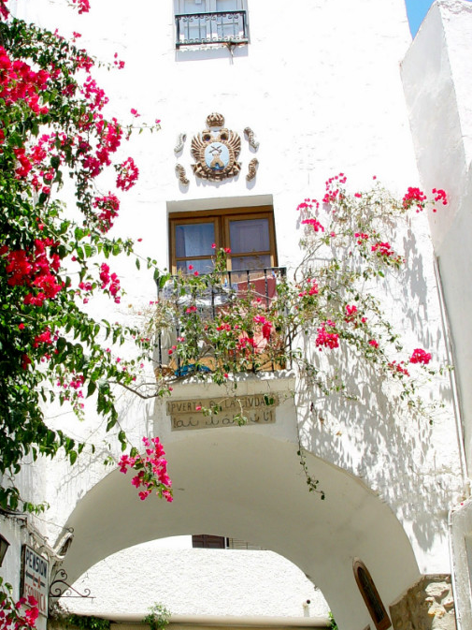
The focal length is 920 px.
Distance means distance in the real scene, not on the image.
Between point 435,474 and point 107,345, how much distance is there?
294cm

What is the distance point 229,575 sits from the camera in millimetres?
16224

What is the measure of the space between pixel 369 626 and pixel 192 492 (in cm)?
217

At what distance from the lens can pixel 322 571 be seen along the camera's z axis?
10.3m

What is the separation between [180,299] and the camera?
7.89 metres

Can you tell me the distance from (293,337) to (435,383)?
4.12ft

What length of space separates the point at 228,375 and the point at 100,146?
2.27 meters

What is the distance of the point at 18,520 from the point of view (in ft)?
21.8

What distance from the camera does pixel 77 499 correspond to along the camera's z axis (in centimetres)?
760

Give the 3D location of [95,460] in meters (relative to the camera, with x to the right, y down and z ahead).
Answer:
(-1.18, 1.22, 7.69)

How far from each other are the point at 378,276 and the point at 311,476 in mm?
1854

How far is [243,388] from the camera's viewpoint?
7.66 metres

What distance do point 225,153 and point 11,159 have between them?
4526 mm

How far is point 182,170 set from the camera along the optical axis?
876 centimetres

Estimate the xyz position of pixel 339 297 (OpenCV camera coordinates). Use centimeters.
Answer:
(90, -15, 803)

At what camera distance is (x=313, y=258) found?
824 centimetres

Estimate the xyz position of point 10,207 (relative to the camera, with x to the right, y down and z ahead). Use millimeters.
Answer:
(-1079, -515, 4394)

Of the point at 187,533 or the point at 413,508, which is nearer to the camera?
the point at 413,508

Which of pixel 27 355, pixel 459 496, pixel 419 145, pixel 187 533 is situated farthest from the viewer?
pixel 187 533

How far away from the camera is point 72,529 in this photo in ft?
26.2

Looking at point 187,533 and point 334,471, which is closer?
point 334,471

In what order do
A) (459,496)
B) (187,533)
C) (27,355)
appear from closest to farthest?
(27,355) < (459,496) < (187,533)

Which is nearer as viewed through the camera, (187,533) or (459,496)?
(459,496)
